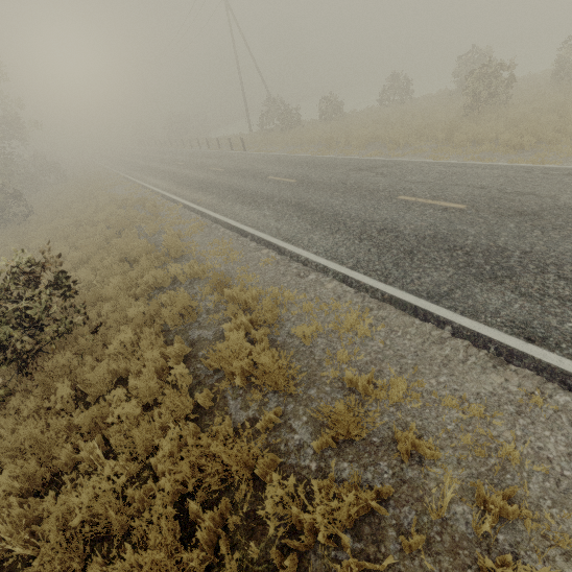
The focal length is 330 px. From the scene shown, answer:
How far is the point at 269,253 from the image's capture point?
9191 mm

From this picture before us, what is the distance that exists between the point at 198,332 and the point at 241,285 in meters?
1.38

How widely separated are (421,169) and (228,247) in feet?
23.7

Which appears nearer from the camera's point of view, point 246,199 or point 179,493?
point 179,493

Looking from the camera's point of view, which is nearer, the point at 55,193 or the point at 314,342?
the point at 314,342

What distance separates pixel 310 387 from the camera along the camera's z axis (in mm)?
5031

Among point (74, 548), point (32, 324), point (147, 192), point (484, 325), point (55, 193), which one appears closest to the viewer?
point (74, 548)

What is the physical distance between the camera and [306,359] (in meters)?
5.54

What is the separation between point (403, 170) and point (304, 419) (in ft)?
33.7

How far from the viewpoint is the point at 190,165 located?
78.0 feet

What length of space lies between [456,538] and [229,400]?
324cm

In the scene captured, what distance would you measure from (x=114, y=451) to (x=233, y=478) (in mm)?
2112

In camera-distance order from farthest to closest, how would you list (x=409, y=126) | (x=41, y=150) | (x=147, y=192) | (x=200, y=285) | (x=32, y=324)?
1. (x=41, y=150)
2. (x=147, y=192)
3. (x=409, y=126)
4. (x=200, y=285)
5. (x=32, y=324)

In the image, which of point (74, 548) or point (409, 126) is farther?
point (409, 126)

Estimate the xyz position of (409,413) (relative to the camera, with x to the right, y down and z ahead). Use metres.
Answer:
(1.57, 1.63, 4.36)

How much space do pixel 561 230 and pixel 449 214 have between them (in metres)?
2.18

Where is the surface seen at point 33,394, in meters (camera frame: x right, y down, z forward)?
(-4.44, 1.90, 5.70)

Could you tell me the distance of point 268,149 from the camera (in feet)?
77.4

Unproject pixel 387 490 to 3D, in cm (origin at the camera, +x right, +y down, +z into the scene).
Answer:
(102, 205, 343)

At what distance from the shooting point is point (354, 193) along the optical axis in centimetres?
1097
